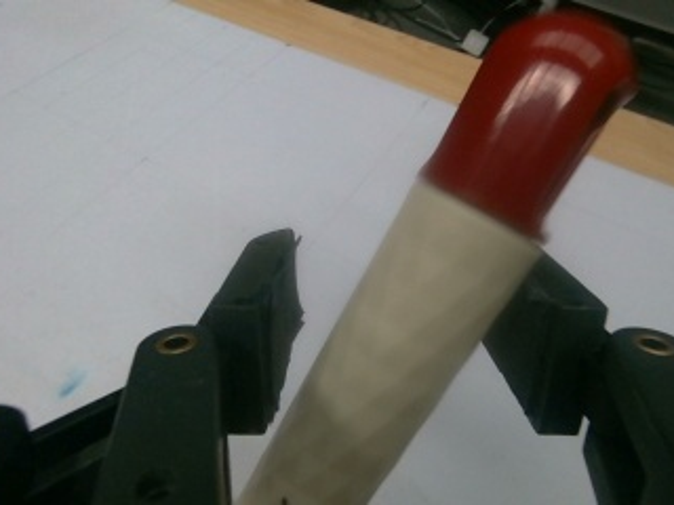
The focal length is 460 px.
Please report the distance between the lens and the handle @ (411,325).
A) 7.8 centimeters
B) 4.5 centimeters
A) 7.8 centimeters
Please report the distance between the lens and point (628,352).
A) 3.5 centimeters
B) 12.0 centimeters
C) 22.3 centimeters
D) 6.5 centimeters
D) 6.5 centimeters
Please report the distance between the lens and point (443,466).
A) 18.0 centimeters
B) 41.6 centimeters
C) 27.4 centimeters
A) 18.0 centimeters
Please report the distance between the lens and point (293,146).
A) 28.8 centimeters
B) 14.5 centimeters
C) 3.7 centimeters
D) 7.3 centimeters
A) 28.8 centimeters
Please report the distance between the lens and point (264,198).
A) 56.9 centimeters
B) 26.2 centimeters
B) 26.2 centimeters
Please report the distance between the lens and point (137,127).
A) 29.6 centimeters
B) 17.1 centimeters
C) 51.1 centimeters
A) 29.6 centimeters
